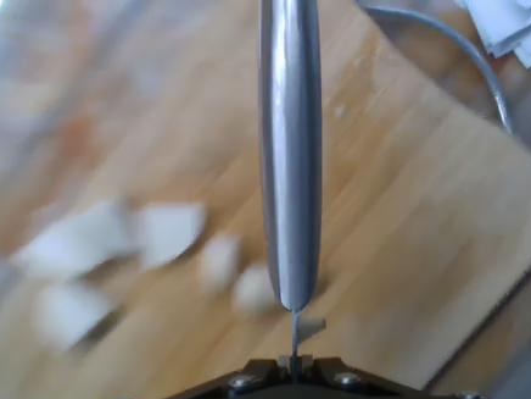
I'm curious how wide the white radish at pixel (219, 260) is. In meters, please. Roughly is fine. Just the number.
0.02
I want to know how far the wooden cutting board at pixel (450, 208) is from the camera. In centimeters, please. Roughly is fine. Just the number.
32
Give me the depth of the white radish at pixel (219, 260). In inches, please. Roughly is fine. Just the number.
12
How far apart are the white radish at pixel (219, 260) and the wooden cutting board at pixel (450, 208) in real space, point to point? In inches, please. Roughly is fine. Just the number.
5
